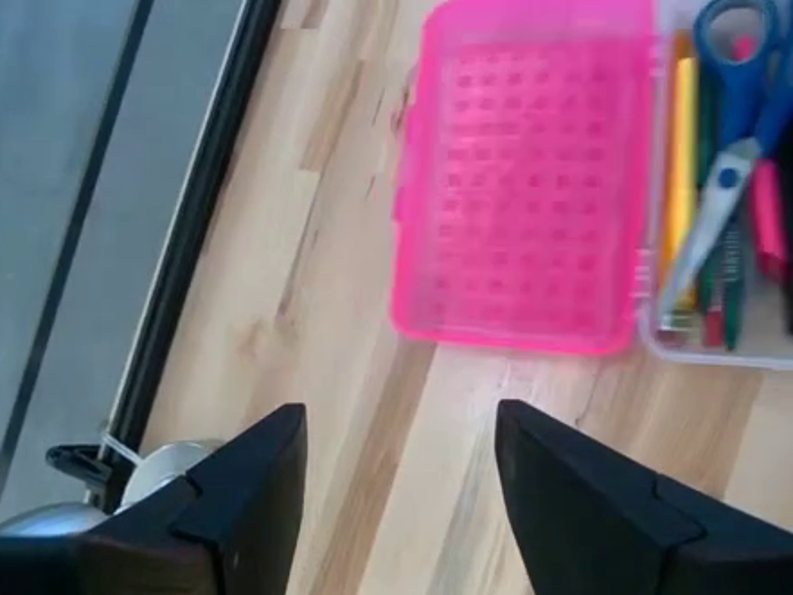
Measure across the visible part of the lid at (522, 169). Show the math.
Real size ≈ 15.4 cm
Edges: (403, 159), (650, 181)
Size in the image = sqrt((650 - 403)^2 + (181 - 159)^2) = 248 px
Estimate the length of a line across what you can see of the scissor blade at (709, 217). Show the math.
Real size ≈ 9.8 cm
Edges: (662, 319), (746, 140)
Size in the image = sqrt((746 - 662)^2 + (319 - 140)^2) = 198 px
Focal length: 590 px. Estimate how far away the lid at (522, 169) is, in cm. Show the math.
Distance from the camera = focal length * real size / size in the image = 590 * 15.4 / 248 = 36.6 cm
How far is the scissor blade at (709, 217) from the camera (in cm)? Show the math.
Distance from the camera = focal length * real size / size in the image = 590 * 9.8 / 198 = 29.2 cm
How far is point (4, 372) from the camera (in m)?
1.942
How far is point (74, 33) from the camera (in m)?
2.033
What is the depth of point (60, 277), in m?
1.878
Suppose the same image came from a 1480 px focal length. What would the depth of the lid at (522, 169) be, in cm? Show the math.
Distance from the camera = focal length * real size / size in the image = 1480 * 15.4 / 248 = 91.9 cm
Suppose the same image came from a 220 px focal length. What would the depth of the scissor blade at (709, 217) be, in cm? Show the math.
Distance from the camera = focal length * real size / size in the image = 220 * 9.8 / 198 = 10.9 cm
